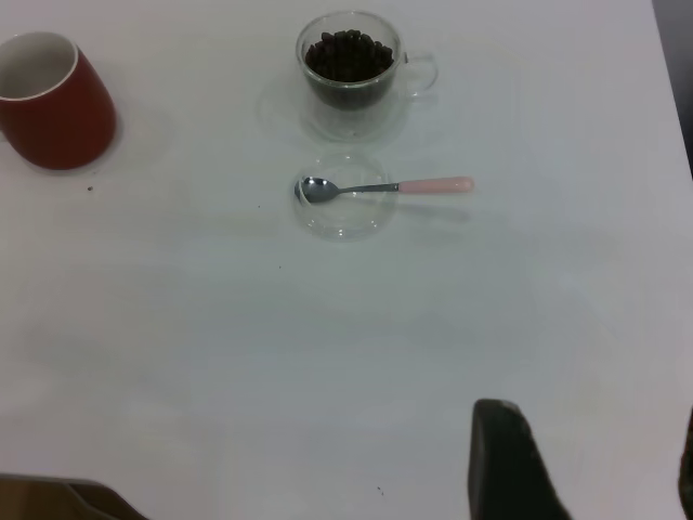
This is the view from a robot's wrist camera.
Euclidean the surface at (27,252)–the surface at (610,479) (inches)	18
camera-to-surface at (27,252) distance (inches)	21
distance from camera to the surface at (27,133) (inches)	21
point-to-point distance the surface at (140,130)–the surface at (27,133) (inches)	4
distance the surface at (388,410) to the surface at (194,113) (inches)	13
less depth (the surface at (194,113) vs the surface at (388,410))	surface at (388,410)
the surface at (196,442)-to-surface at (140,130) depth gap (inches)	5
